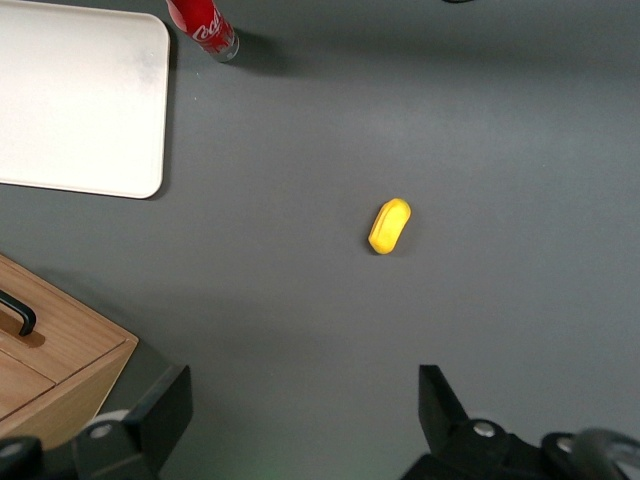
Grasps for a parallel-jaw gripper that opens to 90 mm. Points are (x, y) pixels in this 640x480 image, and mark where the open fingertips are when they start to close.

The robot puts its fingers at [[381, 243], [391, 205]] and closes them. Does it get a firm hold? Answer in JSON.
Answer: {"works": false, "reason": "too_narrow"}

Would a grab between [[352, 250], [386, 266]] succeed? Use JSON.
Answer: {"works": false, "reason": "misses"}

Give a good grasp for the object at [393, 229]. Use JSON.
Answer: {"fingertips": [[368, 216], [404, 232]]}

